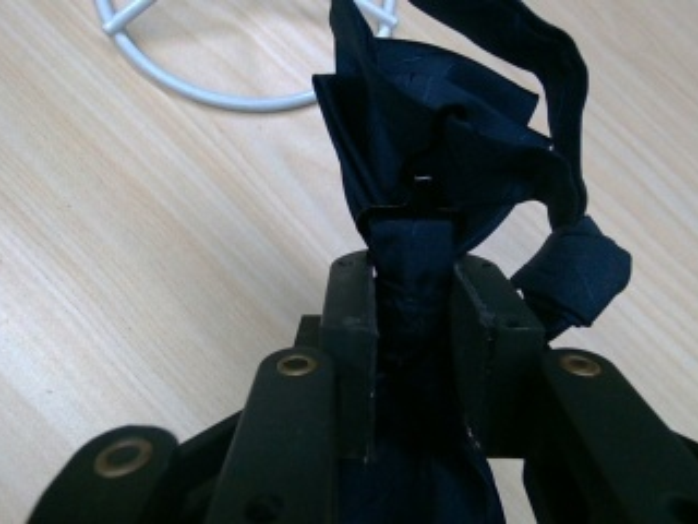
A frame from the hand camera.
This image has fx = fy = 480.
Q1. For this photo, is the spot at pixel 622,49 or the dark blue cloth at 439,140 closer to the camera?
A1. the dark blue cloth at 439,140

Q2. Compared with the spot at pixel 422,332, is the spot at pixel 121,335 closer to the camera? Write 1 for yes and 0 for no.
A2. 0

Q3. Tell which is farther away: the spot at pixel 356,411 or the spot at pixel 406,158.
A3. the spot at pixel 406,158

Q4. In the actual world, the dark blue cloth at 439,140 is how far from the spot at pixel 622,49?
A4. about 20.7 cm

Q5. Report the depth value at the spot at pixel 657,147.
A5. about 23.2 cm

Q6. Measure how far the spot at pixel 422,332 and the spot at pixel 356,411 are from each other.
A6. about 2.5 cm

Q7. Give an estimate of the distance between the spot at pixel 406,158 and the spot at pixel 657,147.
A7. about 19.3 cm

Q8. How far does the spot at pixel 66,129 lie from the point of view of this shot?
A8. about 19.6 cm

